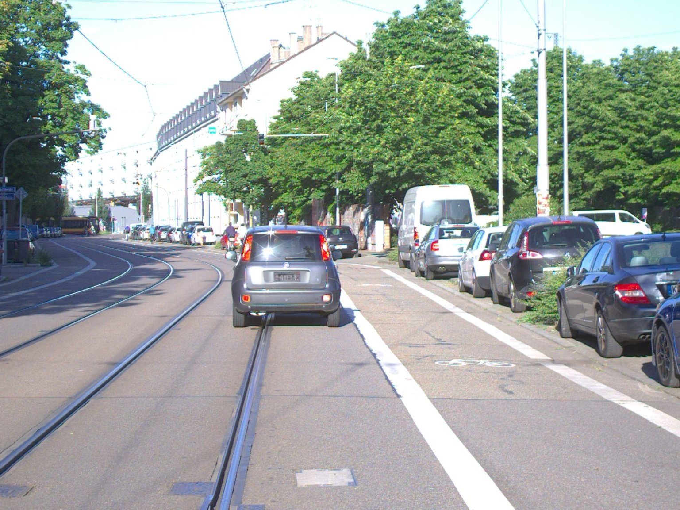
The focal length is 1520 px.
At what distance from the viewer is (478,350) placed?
19.6 meters

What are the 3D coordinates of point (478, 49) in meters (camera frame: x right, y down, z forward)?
(6.04, -8.93, 66.23)

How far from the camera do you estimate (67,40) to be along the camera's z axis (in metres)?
75.9

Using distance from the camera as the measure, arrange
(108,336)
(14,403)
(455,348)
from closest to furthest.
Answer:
1. (14,403)
2. (455,348)
3. (108,336)

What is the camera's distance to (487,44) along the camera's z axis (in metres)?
66.4

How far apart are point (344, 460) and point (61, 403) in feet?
13.1

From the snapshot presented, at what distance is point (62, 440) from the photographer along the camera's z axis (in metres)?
11.2

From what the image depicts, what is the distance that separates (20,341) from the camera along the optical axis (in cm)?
2031

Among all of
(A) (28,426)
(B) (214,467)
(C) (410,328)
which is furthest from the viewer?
(C) (410,328)

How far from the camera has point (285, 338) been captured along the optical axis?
2057 centimetres

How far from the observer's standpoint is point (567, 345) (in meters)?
20.6

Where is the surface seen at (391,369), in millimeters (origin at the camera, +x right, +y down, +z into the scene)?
(563, 1239, 16563)

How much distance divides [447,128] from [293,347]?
3466 centimetres

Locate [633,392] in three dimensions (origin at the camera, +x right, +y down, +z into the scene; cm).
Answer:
(288, 134, 1496)

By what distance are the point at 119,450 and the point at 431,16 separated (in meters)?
59.9

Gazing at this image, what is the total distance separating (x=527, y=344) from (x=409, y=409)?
7.75 m

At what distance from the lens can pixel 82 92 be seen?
73845 millimetres

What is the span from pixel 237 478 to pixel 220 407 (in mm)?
3293

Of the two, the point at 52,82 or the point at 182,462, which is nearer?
the point at 182,462

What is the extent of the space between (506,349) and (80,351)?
5487mm

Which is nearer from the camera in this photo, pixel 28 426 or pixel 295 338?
pixel 28 426

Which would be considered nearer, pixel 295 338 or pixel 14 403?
pixel 14 403

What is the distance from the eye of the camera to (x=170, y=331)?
2234cm
